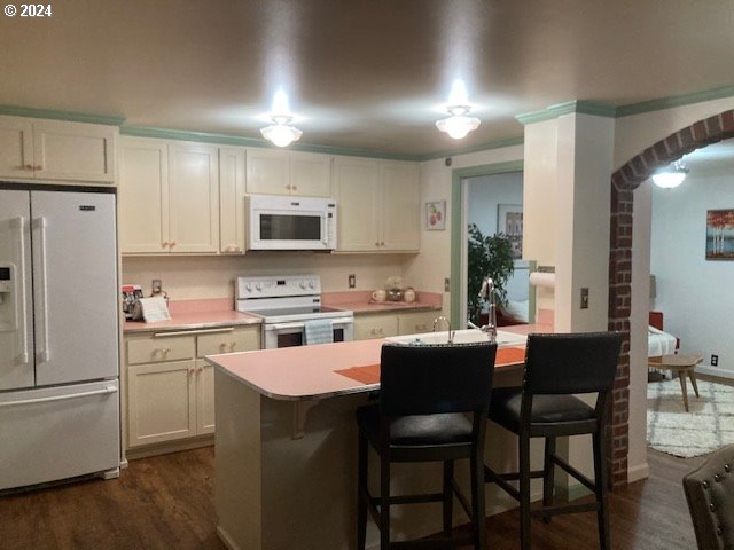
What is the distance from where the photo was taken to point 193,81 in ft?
9.27

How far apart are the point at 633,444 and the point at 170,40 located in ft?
10.9

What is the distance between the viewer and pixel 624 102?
322 centimetres

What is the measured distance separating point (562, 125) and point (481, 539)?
2.20 metres

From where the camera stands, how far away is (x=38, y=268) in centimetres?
339

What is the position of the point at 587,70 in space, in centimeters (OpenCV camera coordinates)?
(96, -89, 262)

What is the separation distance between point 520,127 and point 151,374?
2939 mm

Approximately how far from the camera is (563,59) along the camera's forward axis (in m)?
2.46

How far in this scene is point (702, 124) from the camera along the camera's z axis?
2.97 metres

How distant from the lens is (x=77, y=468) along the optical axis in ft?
11.7

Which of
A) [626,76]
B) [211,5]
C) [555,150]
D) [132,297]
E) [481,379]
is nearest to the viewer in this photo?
[211,5]

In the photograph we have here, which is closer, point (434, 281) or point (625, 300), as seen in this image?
point (625, 300)

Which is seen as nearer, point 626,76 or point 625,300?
point 626,76

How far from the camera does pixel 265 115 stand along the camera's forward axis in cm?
361

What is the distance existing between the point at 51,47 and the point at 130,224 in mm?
1923

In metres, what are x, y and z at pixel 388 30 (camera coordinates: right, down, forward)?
(0.07, -0.86, 2.11)

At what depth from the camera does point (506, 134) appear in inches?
169

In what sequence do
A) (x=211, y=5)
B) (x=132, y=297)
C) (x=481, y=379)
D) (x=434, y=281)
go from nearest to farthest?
(x=211, y=5), (x=481, y=379), (x=132, y=297), (x=434, y=281)

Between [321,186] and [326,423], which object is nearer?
[326,423]

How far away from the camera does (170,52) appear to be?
237 cm

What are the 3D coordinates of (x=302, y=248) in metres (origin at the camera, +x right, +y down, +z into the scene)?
(-0.51, -0.21, 4.75)

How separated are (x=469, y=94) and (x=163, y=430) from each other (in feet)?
9.45

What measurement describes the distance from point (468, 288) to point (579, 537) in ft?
9.91
